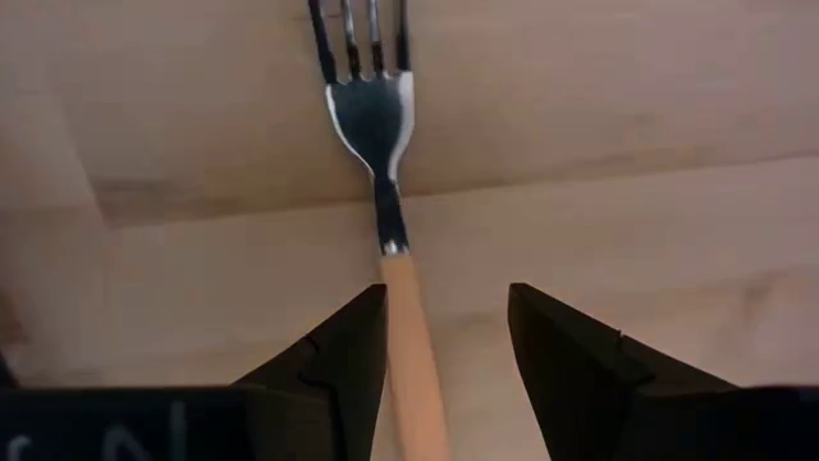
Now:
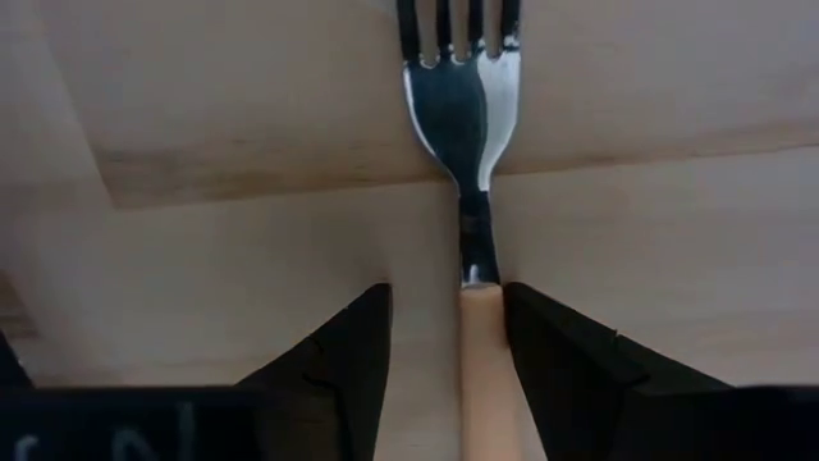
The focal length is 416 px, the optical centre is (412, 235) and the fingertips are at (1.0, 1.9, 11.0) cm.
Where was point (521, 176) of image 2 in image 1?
[428, 197]
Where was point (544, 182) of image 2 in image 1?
[448, 202]
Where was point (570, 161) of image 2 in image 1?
[466, 184]
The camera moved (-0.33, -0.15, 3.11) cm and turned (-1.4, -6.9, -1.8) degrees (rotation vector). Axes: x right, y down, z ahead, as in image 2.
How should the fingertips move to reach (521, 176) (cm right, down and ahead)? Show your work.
Match in image 1: (428, 197)
Lens distortion: small
With the camera's turn undone = (428, 197) rotated by (1.4, 6.9, 1.8) degrees = (480, 188)
Shift in x = 480 - 521 = -41 px
Pixels from centre = 480 - 412 = 68 px
Depth = (focal length * move right - pixels from centre * move ahead) / shift = (416 * (-0.33) - 68 * 3.11) / (-41) = (-137.28 - 211.48) / (-41) = -348.76 / (-41) = 8.5 cm
Right of the camera = (x - centre x) * depth / focal length = (521 - 412) * 8.5 / 416 = 2.2 cm
Down from the camera = (y - centre y) * depth / focal length = (176 - 235) * 8.5 / 416 = -1.2 cm
From the fingertips = (right, down, depth) - fingertips = (2.2, -1.2, 8.5) - (1.0, 1.9, 11.0) = (1.2, -3.1, -2.5) cm
Would closing now pinch that exact spot? no
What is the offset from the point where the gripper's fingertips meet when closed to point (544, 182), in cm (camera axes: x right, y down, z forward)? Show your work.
Match in image 1: (448, 202)
Lens distortion: small
With the camera's turn undone = (448, 202) rotated by (1.4, 6.9, 1.8) degrees = (501, 193)
Shift in x = 501 - 544 = -43 px
Pixels from centre = 501 - 412 = 89 px
Depth = (focal length * move right - pixels from centre * move ahead) / shift = (416 * (-0.33) - 89 * 3.11) / (-43) = (-137.28 - 276.79) / (-43) = -414.07 / (-43) = 9.6 cm
Right of the camera = (x - centre x) * depth / focal length = (544 - 412) * 9.6 / 416 = 3.0 cm
Down from the camera = (y - centre y) * depth / focal length = (182 - 235) * 9.6 / 416 = -1.2 cm
From the fingertips = (right, down, depth) - fingertips = (3.0, -1.2, 9.6) - (1.0, 1.9, 11.0) = (2.0, -3.1, -1.4) cm
Would closing now pinch that exact spot? no
